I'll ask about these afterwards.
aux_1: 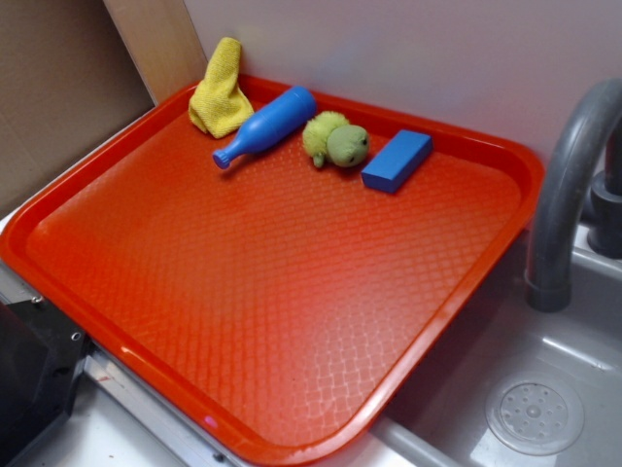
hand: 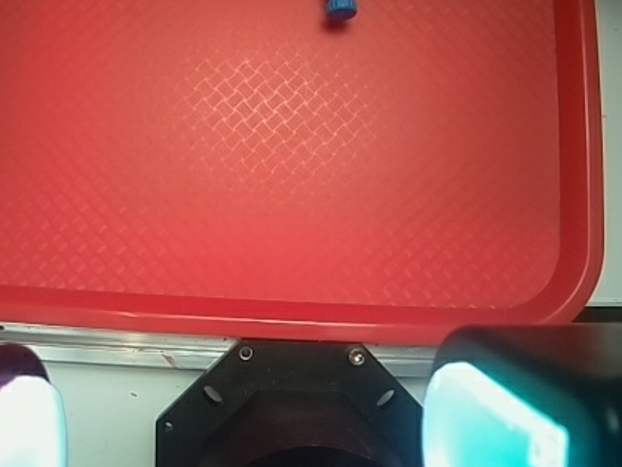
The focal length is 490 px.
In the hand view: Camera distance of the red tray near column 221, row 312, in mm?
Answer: 263 mm
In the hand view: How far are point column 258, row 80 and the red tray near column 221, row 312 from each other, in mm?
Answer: 132 mm
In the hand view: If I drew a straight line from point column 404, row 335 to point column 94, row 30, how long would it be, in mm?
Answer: 246 mm
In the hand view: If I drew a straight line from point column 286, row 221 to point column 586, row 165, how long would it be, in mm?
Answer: 169 mm
